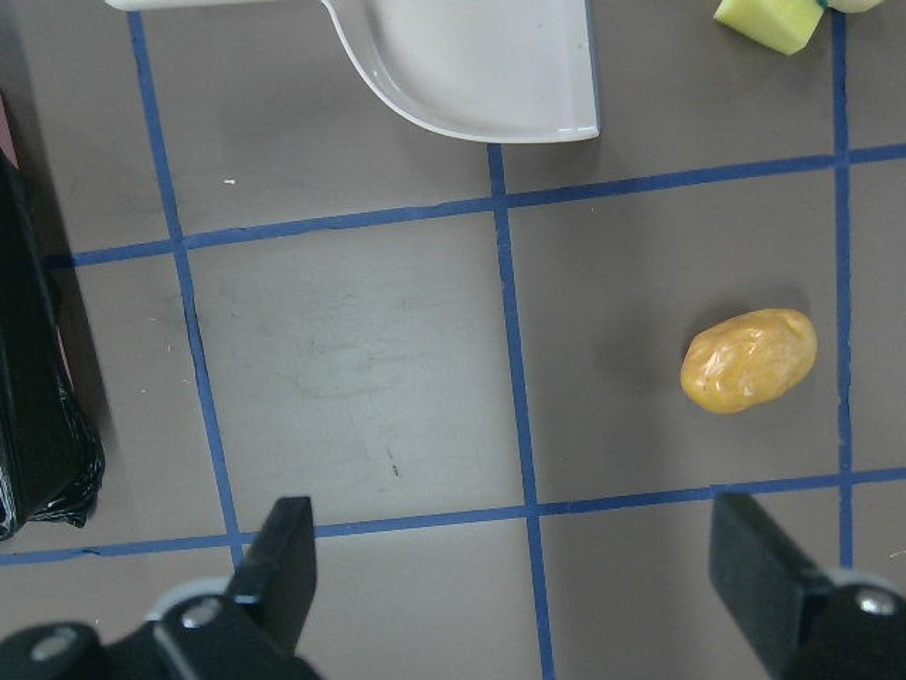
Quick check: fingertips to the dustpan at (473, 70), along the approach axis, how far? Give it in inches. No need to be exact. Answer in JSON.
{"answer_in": 13}
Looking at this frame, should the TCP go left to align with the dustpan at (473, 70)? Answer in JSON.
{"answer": true}
